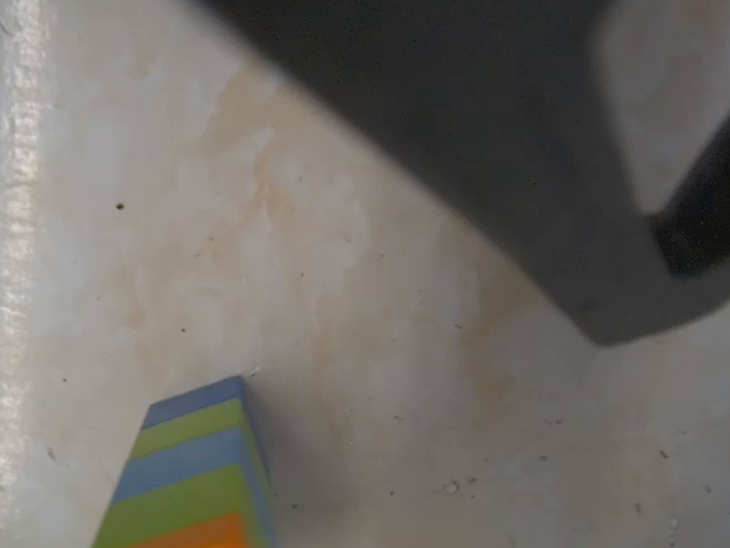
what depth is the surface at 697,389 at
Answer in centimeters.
21 centimeters
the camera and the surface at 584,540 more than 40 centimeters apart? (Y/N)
N
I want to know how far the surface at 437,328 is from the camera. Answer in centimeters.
19 centimeters
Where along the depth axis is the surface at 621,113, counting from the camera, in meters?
0.19 meters
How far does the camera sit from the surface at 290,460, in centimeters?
18 centimeters
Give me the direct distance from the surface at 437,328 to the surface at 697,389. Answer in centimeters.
9 centimeters
